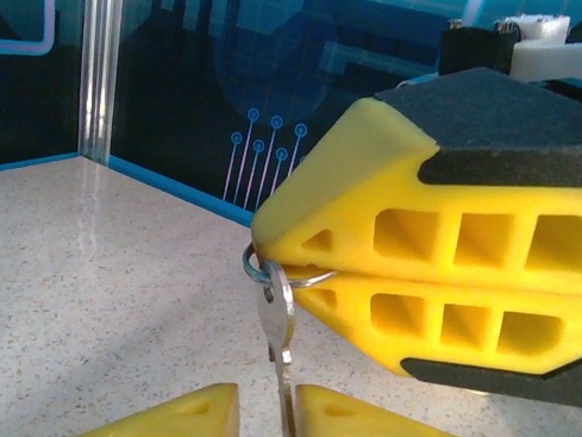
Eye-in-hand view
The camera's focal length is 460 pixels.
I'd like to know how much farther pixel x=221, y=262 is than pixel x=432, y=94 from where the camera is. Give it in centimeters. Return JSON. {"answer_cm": 41.1}
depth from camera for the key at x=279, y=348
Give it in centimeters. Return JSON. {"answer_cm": 8.5}
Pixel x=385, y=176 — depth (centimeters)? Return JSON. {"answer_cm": 7.5}
